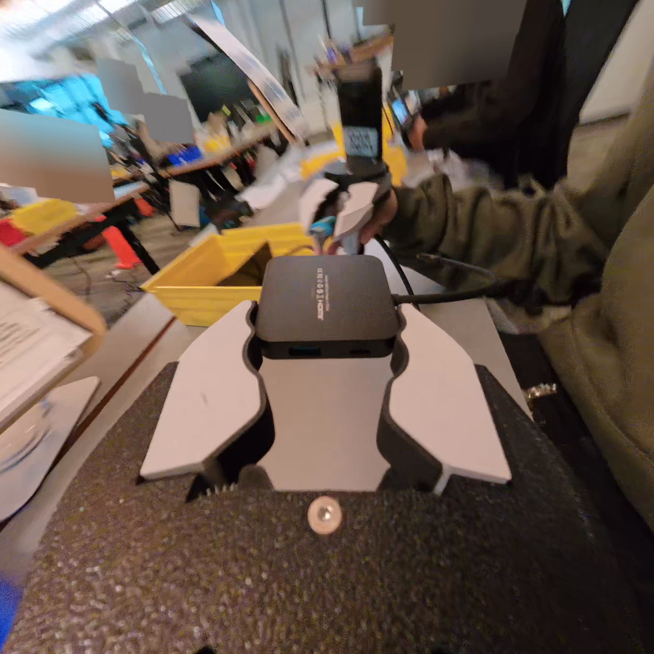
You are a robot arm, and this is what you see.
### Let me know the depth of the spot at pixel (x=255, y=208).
98.0 centimetres

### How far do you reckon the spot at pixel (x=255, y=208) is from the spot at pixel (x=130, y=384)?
73.8 centimetres

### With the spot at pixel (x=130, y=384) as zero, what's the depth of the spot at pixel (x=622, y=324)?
-22.6 centimetres

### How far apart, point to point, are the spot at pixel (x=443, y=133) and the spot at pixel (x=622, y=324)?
88.9 centimetres

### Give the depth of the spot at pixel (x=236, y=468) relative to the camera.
6.7 centimetres

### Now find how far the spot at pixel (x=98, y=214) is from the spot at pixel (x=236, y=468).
232.9 centimetres

